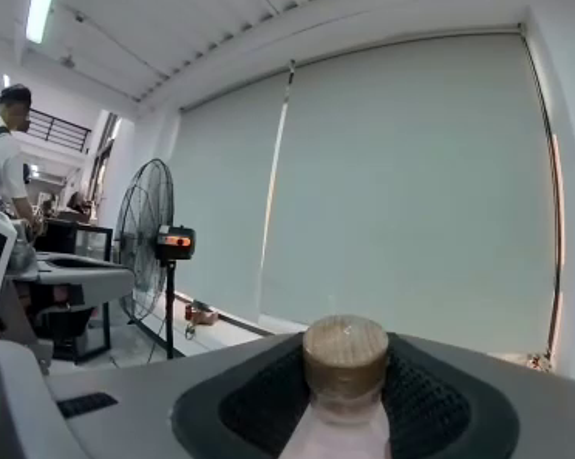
Depth comparison of the spot at 255,25 and the spot at 496,42: the farther is the spot at 255,25.
Measured from the camera, the spot at 203,48 is 2.12 meters away.
The camera is separated from the spot at 257,82 by 2.03 meters.
The distance from the camera to the spot at 220,263 is 1.97 meters.
